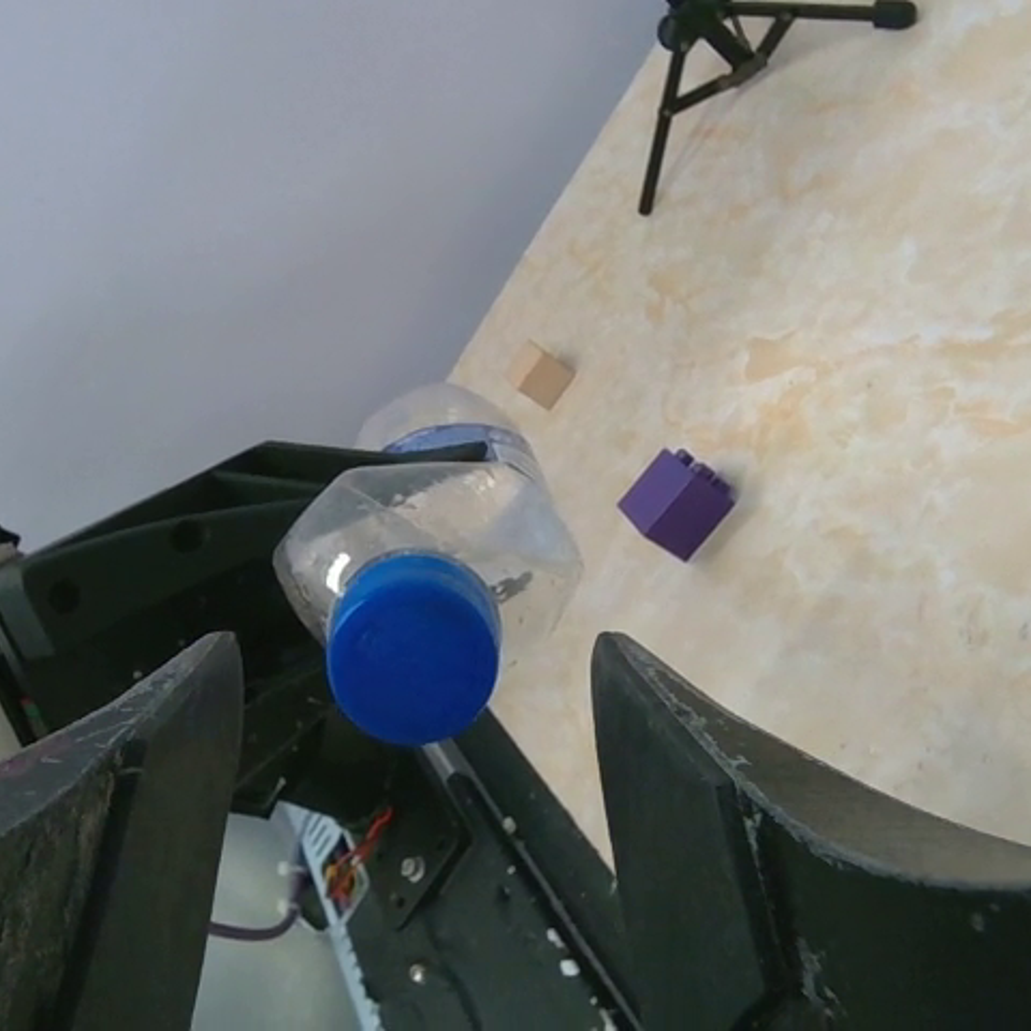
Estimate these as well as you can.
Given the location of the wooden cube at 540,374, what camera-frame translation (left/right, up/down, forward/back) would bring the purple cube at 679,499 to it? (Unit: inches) 1.9 inches to the left; 3.4 inches up; 6.8 inches forward.
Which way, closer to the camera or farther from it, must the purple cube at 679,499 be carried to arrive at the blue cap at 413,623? Closer.
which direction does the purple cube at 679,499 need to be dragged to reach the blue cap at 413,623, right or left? Left.
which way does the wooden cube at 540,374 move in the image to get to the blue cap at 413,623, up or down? Down.
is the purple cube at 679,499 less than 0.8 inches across No.
